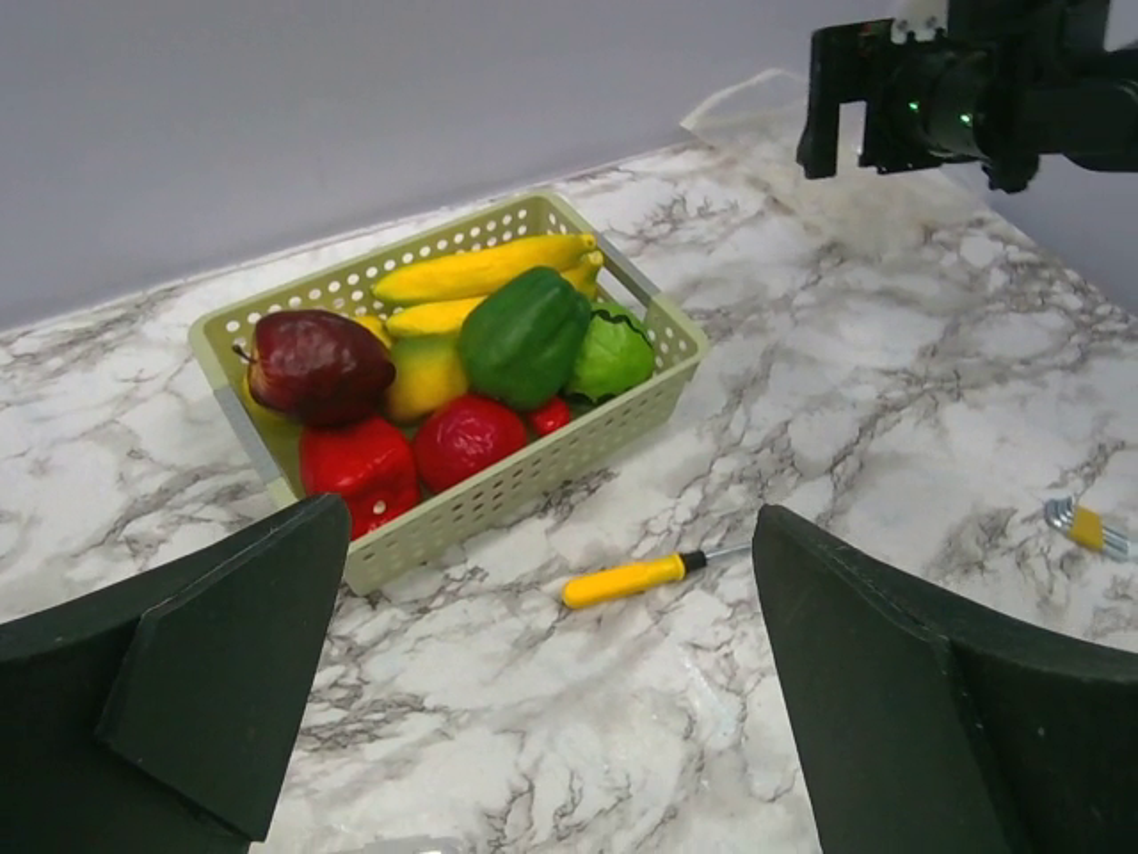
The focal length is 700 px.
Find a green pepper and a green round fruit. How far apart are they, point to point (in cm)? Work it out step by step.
Green pepper: at (520, 342), depth ~ 43.9 cm
Green round fruit: at (614, 360), depth ~ 48.2 cm
Gap across the image ~ 6.2 cm
Depth gap = 48.2 - 43.9 = 4.3 cm
Total distance = sqrt(gap across the image**2 + depth gap**2) = sqrt(6.2**2 + 4.3**2) = 7.5 cm
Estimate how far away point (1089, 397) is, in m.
0.61
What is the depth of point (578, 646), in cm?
43.9
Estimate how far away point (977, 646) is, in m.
0.07
